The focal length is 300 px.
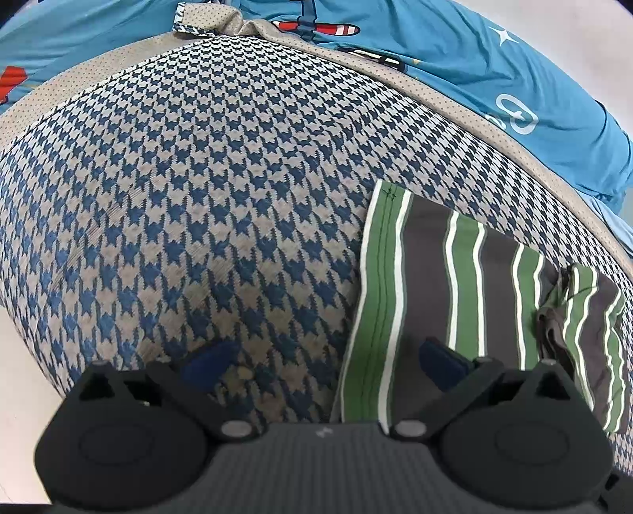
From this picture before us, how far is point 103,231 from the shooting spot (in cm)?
16.3

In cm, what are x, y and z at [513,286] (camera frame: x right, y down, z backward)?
(16.7, 1.1, -22.3)

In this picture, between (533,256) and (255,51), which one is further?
(255,51)

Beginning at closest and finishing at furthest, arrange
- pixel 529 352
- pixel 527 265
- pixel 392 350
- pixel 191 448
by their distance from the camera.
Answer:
pixel 191 448
pixel 392 350
pixel 529 352
pixel 527 265

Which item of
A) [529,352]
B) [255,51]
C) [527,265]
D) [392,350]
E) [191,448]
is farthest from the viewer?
[255,51]

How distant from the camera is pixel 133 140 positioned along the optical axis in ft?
0.682

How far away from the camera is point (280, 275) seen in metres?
0.183

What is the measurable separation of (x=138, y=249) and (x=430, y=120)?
0.354 metres

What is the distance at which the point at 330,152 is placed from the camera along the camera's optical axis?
0.247 metres

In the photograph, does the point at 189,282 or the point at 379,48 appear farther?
the point at 379,48

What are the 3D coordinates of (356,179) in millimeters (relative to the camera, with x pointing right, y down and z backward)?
(28, -81, -244)

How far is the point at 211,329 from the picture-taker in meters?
0.156

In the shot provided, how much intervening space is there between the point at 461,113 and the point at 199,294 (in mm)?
403

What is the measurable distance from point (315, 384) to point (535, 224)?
0.302m

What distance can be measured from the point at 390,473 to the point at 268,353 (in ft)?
0.392

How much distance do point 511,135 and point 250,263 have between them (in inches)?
15.96

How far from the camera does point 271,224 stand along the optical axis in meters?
0.198

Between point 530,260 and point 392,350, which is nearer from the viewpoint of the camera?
point 392,350

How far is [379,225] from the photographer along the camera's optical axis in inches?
8.16

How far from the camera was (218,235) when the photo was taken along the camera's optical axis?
188 mm

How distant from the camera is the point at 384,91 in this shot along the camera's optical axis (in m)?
0.343

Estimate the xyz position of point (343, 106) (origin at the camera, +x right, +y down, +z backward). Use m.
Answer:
(0.022, -0.187, -0.294)

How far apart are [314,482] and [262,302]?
0.436 ft
